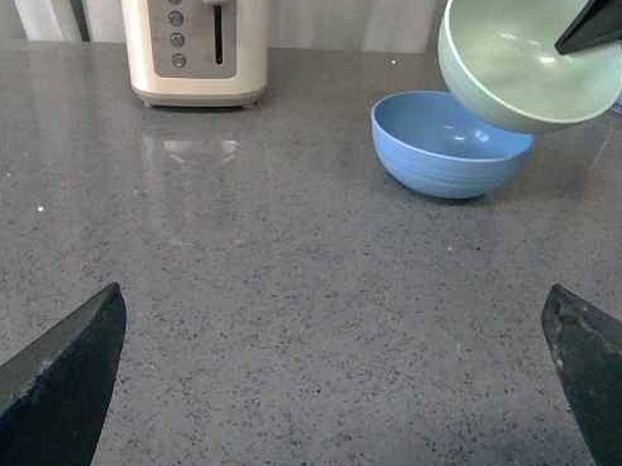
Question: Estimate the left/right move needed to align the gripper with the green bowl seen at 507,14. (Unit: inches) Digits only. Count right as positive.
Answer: 7.1

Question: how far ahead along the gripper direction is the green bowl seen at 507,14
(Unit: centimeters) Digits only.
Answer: 36.1

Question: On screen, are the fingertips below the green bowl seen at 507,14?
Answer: yes

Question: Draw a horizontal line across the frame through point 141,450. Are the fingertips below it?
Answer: no

